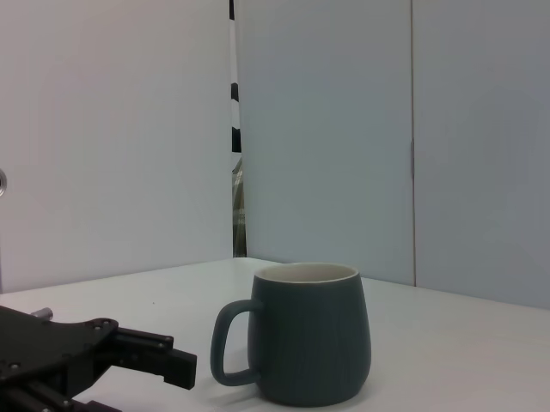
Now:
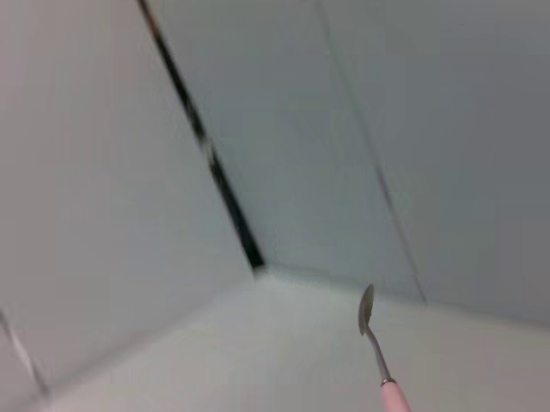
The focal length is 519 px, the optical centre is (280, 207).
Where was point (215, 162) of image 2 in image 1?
[238, 134]
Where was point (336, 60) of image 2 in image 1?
[410, 36]
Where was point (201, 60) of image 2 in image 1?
[268, 32]
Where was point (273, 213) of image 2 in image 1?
[282, 189]
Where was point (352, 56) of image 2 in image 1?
[428, 33]
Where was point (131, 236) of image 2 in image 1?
[145, 163]
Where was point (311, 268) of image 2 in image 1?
[302, 248]
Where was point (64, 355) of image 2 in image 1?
[39, 244]
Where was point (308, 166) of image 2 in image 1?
[342, 139]
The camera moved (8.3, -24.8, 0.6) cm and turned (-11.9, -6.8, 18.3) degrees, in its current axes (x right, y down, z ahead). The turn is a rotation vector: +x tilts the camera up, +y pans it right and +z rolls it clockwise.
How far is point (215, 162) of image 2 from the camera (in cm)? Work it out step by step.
Same point in image 1: (238, 134)
Lens distortion: small
With the camera's turn undone = (238, 134) rotated by (11.9, 6.8, -18.3) degrees = (259, 30)
Shift in y = 30 - 162 = -132 px
Pixels from centre = 30 - 207 = -177 px
Depth = (focal length * move down - pixels from centre * move ahead) / shift = (519 * (-24.8) - (-177) * 0.6) / (-132) = (-12871.2 - (-106.2)) / (-132) = -12765 / (-132) = 96.7 cm
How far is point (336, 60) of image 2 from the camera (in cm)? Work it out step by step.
Same point in image 1: (410, 36)
Lens distortion: small
With the camera's turn undone = (410, 36) rotated by (11.9, 6.8, -18.3) degrees = (406, -150)
Shift in y = -150 - 60 = -210 px
Pixels from centre = -150 - 207 = -357 px
Depth = (focal length * move down - pixels from centre * move ahead) / shift = (519 * (-24.8) - (-357) * 0.6) / (-210) = (-12871.2 - (-214.2)) / (-210) = -12657 / (-210) = 60.3 cm
